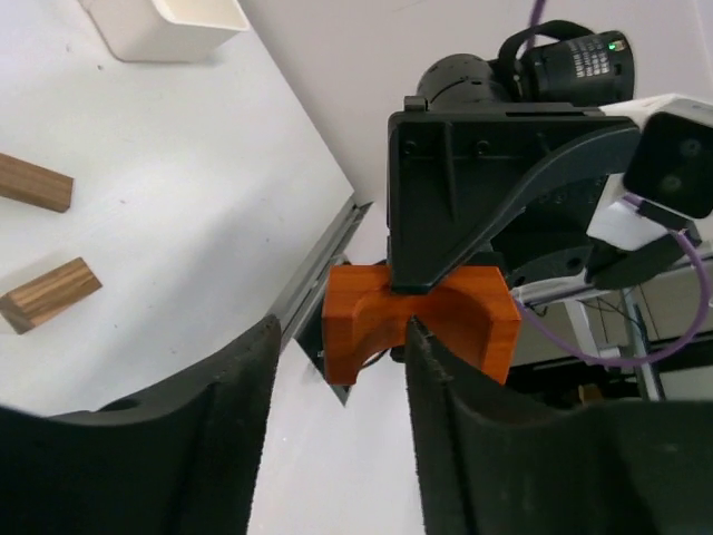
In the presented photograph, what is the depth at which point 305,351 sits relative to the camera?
564 millimetres

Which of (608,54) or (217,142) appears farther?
(217,142)

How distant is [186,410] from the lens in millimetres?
72

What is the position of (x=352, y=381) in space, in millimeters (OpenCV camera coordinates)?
(-1, 37, 147)

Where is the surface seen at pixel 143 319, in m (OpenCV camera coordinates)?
(-0.199, 0.045, 0.407)

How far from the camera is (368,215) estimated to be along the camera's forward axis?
81.6 centimetres

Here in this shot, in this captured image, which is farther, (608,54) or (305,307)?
(305,307)

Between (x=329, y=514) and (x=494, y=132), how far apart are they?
0.489 metres

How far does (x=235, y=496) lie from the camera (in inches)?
3.88

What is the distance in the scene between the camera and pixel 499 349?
5.39 inches

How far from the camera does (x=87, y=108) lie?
0.424 meters

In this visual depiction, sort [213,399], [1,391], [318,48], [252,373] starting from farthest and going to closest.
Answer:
[318,48]
[1,391]
[252,373]
[213,399]

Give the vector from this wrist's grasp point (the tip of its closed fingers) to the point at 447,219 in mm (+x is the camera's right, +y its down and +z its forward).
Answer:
(39, -35, 7)

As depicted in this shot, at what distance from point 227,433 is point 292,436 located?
0.444 meters

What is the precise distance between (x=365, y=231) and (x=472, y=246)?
2.111 ft

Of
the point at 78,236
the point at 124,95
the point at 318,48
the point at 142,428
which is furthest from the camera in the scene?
the point at 318,48

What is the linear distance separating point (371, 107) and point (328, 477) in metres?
0.575

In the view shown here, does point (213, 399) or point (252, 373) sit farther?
point (252, 373)

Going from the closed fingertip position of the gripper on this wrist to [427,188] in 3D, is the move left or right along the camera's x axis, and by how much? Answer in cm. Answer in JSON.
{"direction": "right", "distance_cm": 3.3}

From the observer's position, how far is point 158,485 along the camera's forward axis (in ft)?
0.203

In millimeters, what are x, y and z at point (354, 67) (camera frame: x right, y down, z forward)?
(-3, -335, 715)

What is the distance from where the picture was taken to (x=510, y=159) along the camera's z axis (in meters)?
0.182

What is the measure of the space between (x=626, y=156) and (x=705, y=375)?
2.628m

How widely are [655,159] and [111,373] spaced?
0.410 m

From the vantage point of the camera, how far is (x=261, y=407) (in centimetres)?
12.2

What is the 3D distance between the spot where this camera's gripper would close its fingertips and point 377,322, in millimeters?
13

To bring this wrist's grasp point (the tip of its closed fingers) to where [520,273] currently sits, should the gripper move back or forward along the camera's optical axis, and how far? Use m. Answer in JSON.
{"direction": "forward", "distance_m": 0.059}
